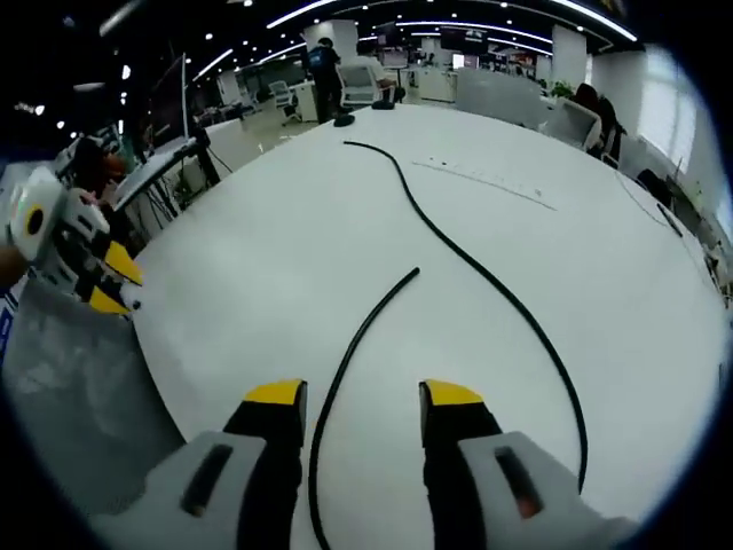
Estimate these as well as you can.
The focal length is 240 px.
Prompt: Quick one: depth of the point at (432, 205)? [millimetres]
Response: Looks like 342 mm.

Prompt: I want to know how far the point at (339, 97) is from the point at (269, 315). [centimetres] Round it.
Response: It's about 348 cm.

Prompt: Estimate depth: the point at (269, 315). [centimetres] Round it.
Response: Looks like 25 cm.

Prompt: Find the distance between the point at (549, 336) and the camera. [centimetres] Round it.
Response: Somewhere near 19 cm.

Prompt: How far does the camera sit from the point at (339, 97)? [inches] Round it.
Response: 104 in or so.

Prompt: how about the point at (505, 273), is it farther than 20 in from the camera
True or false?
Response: False

